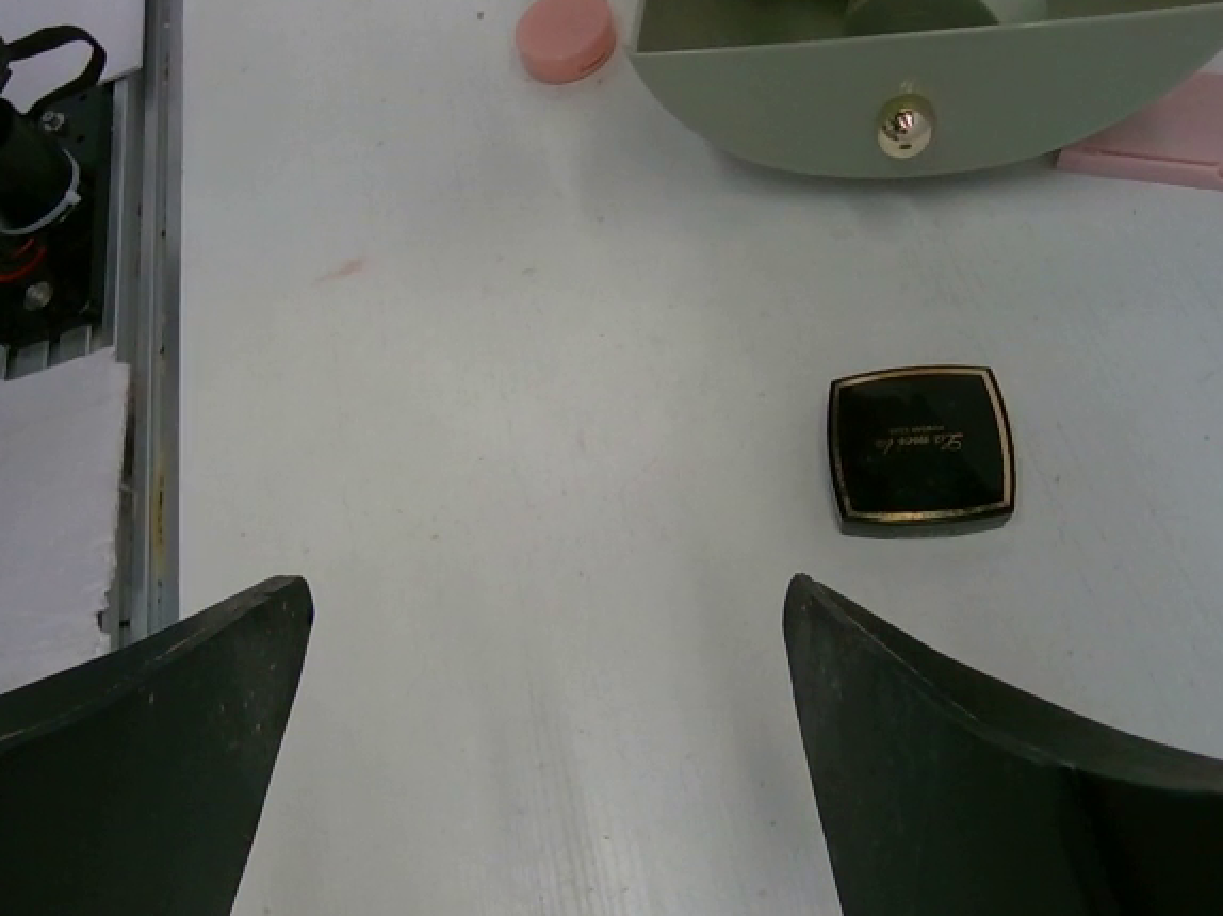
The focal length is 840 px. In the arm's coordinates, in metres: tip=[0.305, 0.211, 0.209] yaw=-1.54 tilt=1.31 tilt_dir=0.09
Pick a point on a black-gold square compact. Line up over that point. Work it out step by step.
Black-gold square compact: pixel (923, 454)
Where the gripper would land: (673, 751)
Gap right in the image ~ 0.102 m
Gap up in the image ~ 0.104 m
Image right, in the arm's axes = (cos(yaw), sin(yaw)) = (cos(-1.54), sin(-1.54)) = (0.031, -1.000)
Image up, in the arm's axes = (-sin(yaw), cos(yaw)) = (1.000, 0.031)
Move = gap right * image right + gap up * image up = 0.102 * (0.031, -1.000) + 0.104 * (1.000, 0.031) = (0.107, -0.099) m
Goal = tip + move = (0.305, 0.211) + (0.107, -0.099) = (0.412, 0.112) m
Length of the move = sqrt(0.107**2 + (-0.099)**2) = 0.146 m
Lined up to begin with (within 0.02 m)? 0.146 >= 0.02, so no
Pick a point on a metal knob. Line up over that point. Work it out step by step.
Metal knob: pixel (908, 118)
Where the gripper would land: (673, 751)
Gap right in the image ~ 0.110 m
Gap up in the image ~ 0.227 m
Image right, in the arm's axes = (cos(yaw), sin(yaw)) = (cos(-1.54), sin(-1.54)) = (0.031, -1.000)
Image up, in the arm's axes = (-sin(yaw), cos(yaw)) = (1.000, 0.031)
Move = gap right * image right + gap up * image up = 0.110 * (0.031, -1.000) + 0.227 * (1.000, 0.031) = (0.230, -0.103) m
Goal = tip + move = (0.305, 0.211) + (0.230, -0.103) = (0.535, 0.108) m
Length of the move = sqrt(0.230**2 + (-0.103)**2) = 0.252 m
Lined up to begin with (within 0.02 m)? 0.252 >= 0.02, so no
